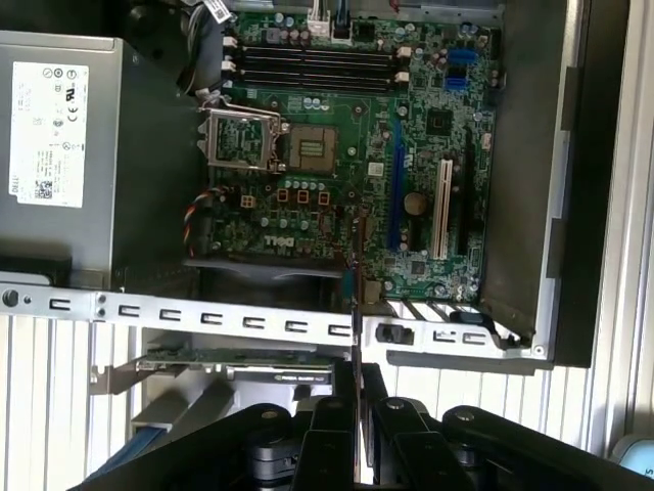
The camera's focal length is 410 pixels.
Find the depth of point (x=231, y=472).
1. 6.6 in
2. 3.7 in
2. 3.7 in
Between point (x=514, y=52) and point (x=205, y=435), which is further from where the shot was taken?
1. point (x=205, y=435)
2. point (x=514, y=52)
2. point (x=514, y=52)
Can you estimate how far point (x=601, y=42) is from point (x=250, y=328)?
1. 9.0 in
2. 13.3 in
1. 9.0 in
Along the viewing direction, how far away is point (x=411, y=275)?
1. 3.5 in
2. 14.3 in
3. 7.1 in
2. 14.3 in
i need the depth for point (x=601, y=42)
1. 7.8 in
2. 13.9 in
3. 24.6 in
1. 7.8 in
